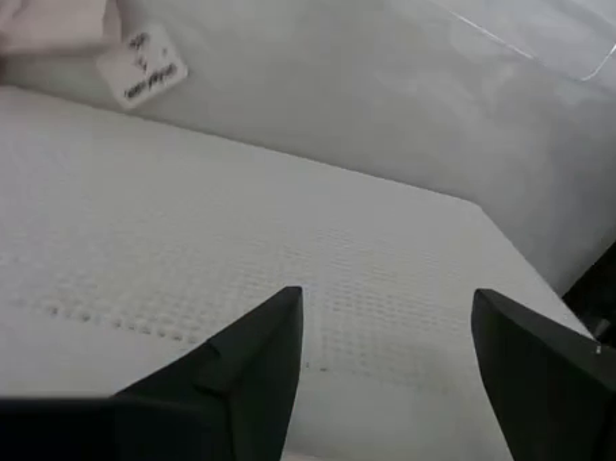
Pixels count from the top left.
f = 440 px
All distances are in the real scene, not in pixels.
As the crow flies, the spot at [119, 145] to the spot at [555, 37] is 25.3 cm.
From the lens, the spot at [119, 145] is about 23.5 cm away.
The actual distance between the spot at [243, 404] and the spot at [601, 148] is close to 30.1 cm.
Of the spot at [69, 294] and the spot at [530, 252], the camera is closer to the spot at [69, 294].
